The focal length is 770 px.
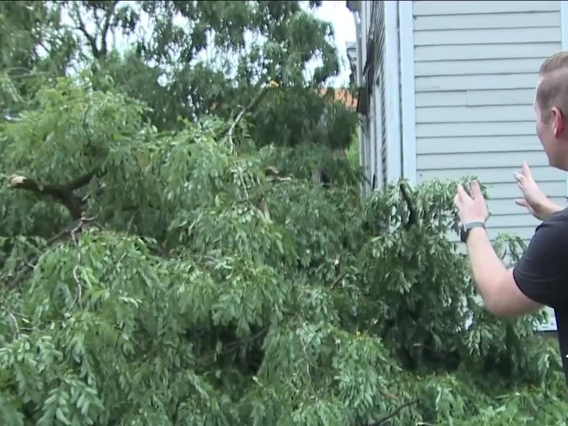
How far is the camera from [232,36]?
352 inches

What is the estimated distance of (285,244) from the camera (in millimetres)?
4277

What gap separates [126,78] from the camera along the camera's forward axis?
833 centimetres

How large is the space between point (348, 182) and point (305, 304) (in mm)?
3868

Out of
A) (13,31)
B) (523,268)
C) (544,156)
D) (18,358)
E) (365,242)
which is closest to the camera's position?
(523,268)

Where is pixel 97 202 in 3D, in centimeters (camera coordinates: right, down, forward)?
(-118, -7, 495)

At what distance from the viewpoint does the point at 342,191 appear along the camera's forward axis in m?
5.37

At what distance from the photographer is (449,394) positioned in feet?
12.4

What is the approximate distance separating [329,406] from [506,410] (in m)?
0.85

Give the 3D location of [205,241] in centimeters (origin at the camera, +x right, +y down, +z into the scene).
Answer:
(-42, 15, 410)

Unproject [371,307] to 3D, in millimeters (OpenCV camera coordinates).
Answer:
(522, 561, 4567)

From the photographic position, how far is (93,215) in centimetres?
485

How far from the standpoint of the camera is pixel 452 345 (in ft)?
15.2

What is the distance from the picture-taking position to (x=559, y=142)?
5.02 ft

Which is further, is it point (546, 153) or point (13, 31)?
point (13, 31)

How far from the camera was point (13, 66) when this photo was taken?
7281 mm

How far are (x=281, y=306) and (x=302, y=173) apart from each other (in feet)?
11.8

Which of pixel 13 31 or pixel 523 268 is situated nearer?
pixel 523 268

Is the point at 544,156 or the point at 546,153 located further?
the point at 544,156

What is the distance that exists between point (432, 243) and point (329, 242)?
732 mm

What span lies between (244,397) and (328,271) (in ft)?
3.83

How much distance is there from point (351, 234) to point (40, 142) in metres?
1.99

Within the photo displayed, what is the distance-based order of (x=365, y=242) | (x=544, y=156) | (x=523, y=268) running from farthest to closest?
1. (x=544, y=156)
2. (x=365, y=242)
3. (x=523, y=268)
